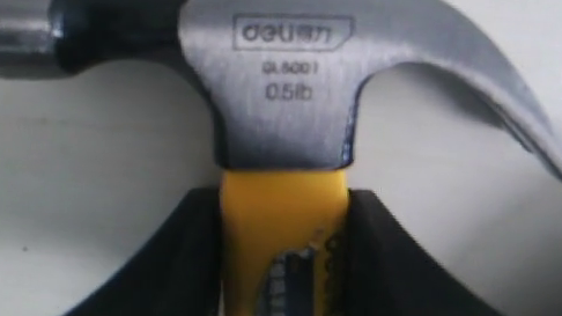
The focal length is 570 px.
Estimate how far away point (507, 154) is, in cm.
12.8
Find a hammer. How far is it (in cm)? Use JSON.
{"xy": [279, 39], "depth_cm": 9.3}
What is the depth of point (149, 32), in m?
0.093
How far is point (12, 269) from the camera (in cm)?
12.4
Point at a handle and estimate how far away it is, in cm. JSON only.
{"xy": [282, 217], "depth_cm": 10.2}
